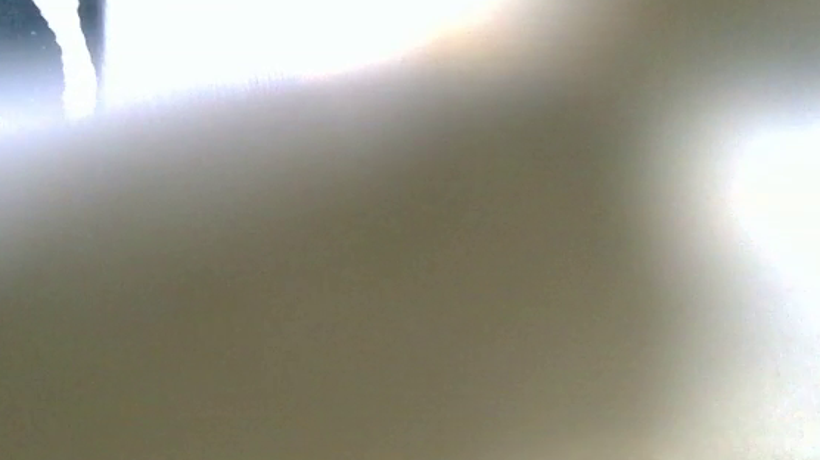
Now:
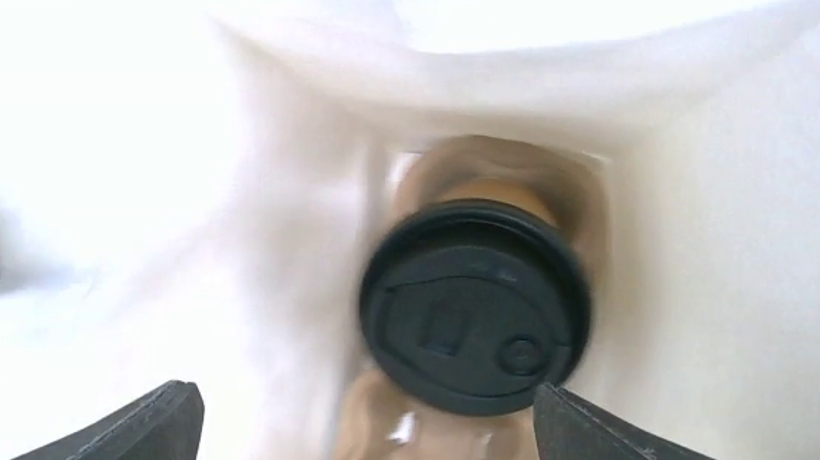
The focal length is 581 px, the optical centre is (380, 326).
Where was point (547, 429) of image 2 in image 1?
on the gripper
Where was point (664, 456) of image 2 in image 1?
on the gripper
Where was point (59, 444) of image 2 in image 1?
on the gripper
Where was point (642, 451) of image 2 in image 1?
on the gripper
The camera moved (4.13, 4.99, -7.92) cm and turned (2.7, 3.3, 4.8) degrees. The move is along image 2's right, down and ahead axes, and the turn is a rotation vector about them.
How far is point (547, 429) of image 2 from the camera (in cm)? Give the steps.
In image 1: it moves with the camera, so can't triangulate
Depth by eye ≈ 14.0 cm
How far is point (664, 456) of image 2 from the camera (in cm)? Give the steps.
In image 1: it moves with the camera, so can't triangulate
Depth by eye ≈ 9.6 cm
